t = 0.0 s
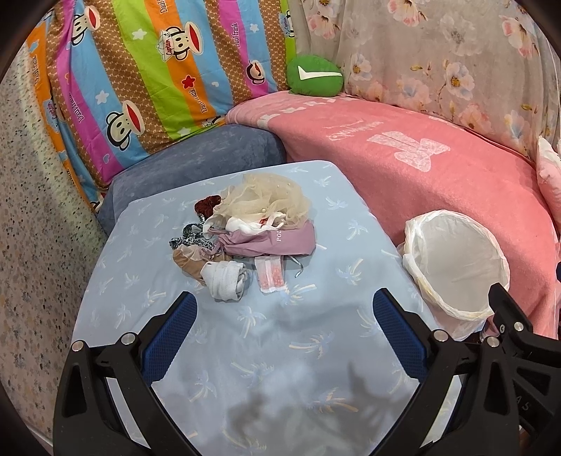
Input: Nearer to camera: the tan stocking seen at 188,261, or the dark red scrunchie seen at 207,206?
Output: the tan stocking
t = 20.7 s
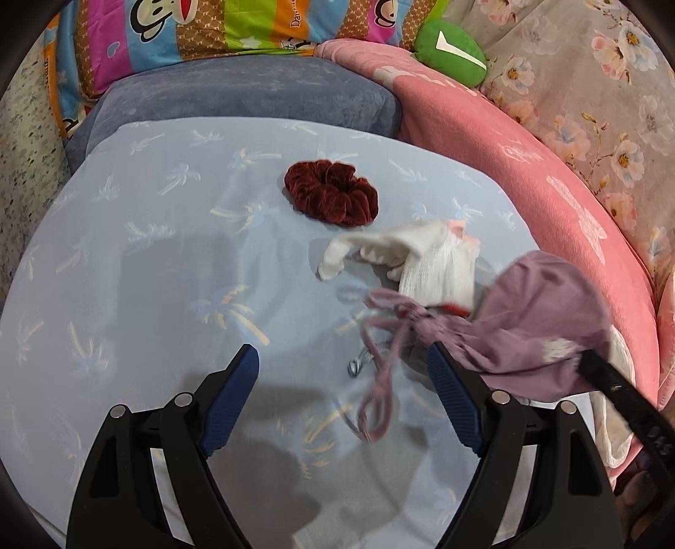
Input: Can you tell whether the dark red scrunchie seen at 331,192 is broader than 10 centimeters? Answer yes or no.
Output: no
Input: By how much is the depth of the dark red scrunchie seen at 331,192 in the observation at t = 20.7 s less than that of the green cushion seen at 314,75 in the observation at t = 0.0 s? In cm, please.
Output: 85 centimeters
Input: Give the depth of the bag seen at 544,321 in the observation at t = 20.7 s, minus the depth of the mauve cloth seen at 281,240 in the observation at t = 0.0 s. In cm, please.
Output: -17 centimeters
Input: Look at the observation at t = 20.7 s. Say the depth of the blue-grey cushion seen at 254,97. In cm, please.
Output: 37 centimeters
